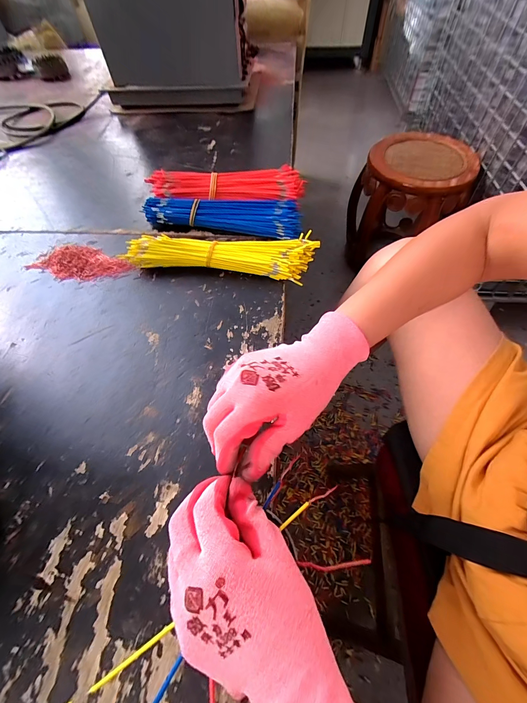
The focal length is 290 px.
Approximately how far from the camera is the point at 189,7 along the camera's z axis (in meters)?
0.572

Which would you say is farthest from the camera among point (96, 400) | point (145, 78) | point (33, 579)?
point (145, 78)

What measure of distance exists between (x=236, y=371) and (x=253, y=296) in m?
0.183

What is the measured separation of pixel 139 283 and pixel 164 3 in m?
0.609

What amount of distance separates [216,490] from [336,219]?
1337 mm

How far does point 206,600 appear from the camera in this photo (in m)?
0.163

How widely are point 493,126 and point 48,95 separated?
4.099 ft

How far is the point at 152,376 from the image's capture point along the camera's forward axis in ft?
1.131

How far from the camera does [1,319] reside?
1.320ft

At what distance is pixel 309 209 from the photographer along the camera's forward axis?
1308 millimetres

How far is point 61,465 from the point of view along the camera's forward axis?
0.983ft

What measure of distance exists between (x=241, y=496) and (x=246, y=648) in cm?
8.0

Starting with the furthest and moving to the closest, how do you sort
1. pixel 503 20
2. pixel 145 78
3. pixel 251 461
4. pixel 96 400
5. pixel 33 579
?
pixel 503 20
pixel 145 78
pixel 96 400
pixel 33 579
pixel 251 461

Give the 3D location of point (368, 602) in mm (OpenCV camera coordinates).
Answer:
(236, 565, 658)

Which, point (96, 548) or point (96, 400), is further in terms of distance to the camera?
point (96, 400)

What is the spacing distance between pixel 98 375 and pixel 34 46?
136.2 centimetres

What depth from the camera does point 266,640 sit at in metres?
0.155

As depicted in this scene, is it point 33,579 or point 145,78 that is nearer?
point 33,579

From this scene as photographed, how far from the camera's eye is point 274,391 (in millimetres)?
214

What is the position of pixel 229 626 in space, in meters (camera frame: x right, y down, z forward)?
(-0.018, 0.149, 0.158)

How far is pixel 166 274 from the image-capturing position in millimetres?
426

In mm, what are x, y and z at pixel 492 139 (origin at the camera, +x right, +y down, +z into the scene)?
(653, -604, 833)
